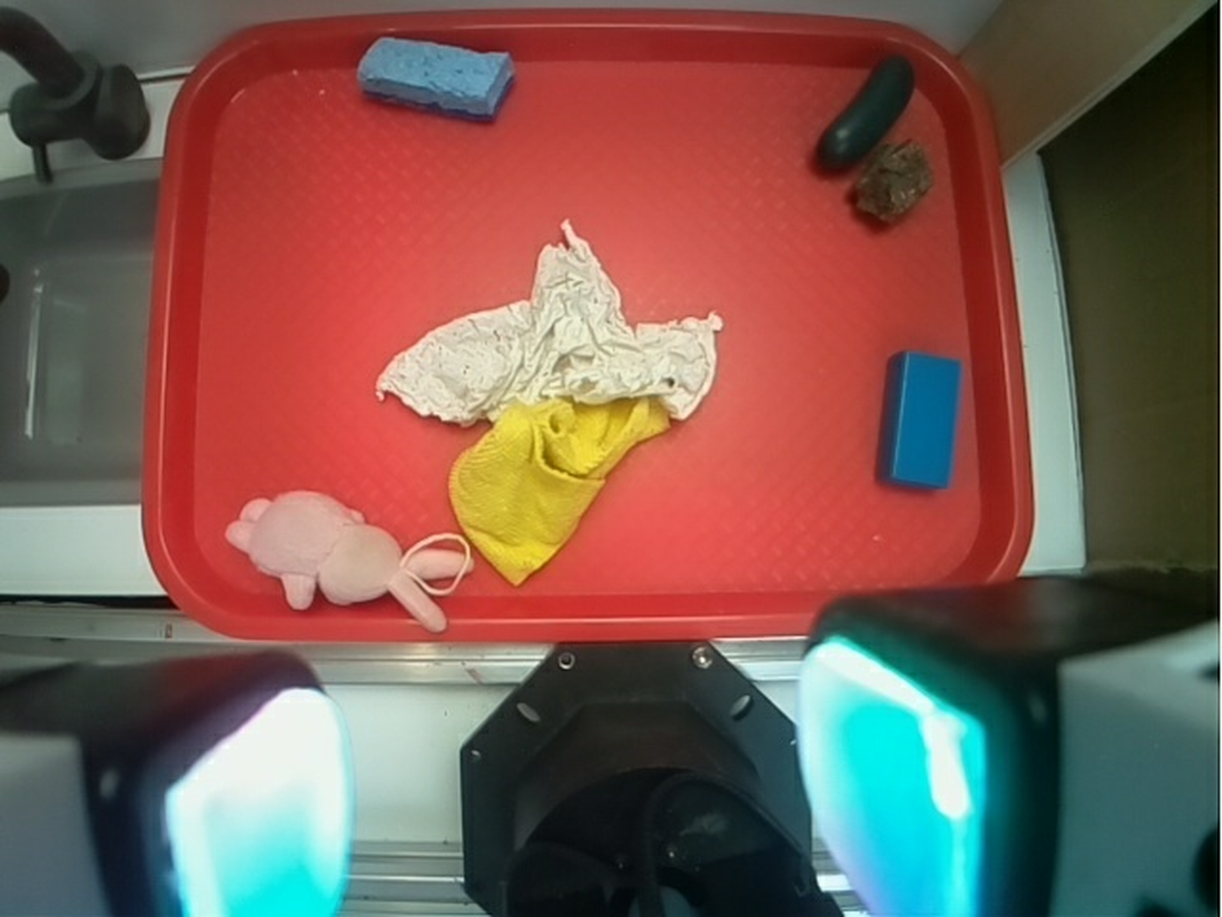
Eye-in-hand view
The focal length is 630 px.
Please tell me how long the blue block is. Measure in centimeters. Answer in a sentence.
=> It's 7 centimetres long.
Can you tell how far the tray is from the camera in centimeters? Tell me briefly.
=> 32 centimetres.
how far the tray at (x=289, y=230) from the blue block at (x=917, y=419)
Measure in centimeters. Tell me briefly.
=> Close to 33 centimetres.
